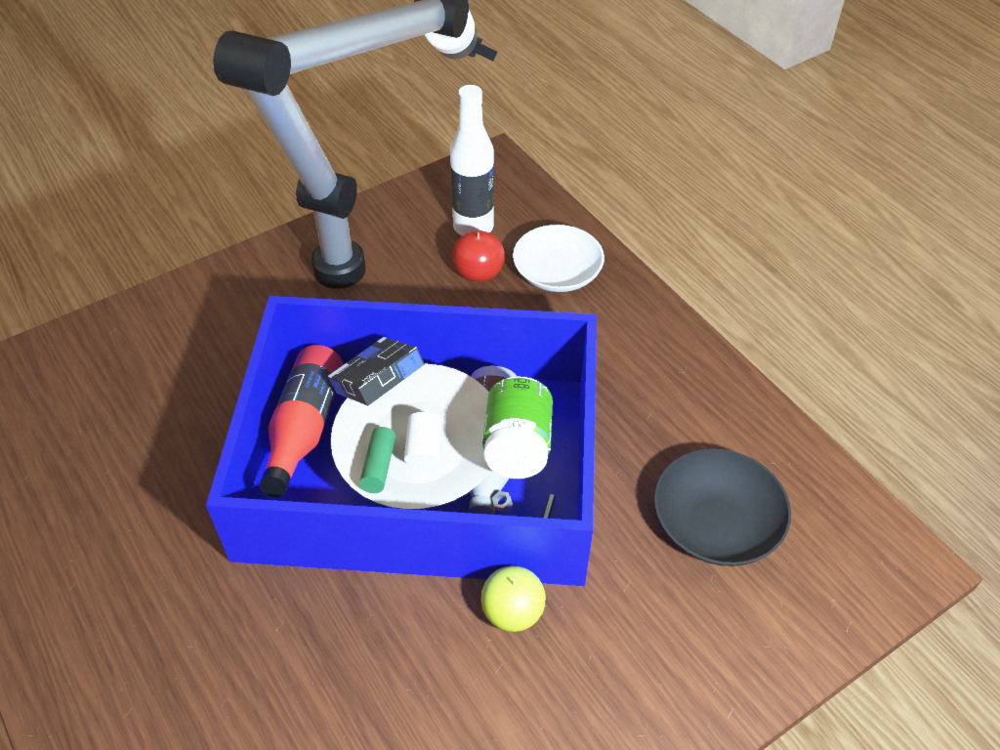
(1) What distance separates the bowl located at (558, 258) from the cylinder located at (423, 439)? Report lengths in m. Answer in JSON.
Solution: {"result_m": 0.43}
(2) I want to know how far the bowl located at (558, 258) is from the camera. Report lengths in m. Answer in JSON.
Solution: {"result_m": 1.44}
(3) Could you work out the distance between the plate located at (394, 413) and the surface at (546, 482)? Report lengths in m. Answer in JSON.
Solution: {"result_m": 0.20}
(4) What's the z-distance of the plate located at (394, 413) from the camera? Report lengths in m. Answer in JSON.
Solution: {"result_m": 1.19}
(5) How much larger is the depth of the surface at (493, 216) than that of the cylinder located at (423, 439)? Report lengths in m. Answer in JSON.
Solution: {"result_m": 0.36}
